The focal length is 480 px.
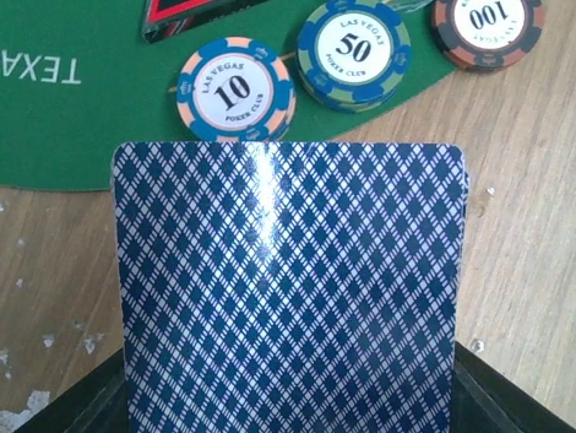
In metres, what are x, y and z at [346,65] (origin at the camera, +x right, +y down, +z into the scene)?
(0.020, -0.053, 0.167)

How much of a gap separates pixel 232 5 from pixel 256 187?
132mm

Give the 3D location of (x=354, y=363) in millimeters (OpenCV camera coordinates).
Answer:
(11, 23, 77)

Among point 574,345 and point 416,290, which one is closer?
point 416,290

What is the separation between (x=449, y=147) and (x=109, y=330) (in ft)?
0.496

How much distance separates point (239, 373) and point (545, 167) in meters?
0.149

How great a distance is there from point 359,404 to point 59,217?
14.8 centimetres

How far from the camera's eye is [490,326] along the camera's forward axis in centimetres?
17.4

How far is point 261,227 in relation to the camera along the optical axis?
0.072 m

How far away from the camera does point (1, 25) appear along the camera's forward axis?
0.189 metres

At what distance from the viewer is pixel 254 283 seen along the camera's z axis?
7.4 centimetres

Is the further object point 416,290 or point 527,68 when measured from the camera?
point 527,68

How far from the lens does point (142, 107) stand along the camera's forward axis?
0.602 ft

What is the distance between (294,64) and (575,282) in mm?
130

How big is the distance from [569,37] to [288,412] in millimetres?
177

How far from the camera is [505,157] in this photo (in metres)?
0.177

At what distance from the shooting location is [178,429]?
78 mm

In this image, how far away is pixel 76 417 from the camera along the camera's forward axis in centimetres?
6.4

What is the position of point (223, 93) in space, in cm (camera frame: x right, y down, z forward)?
(-2.2, -4.2, 16.5)

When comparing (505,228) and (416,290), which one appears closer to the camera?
(416,290)

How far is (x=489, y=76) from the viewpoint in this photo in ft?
0.588
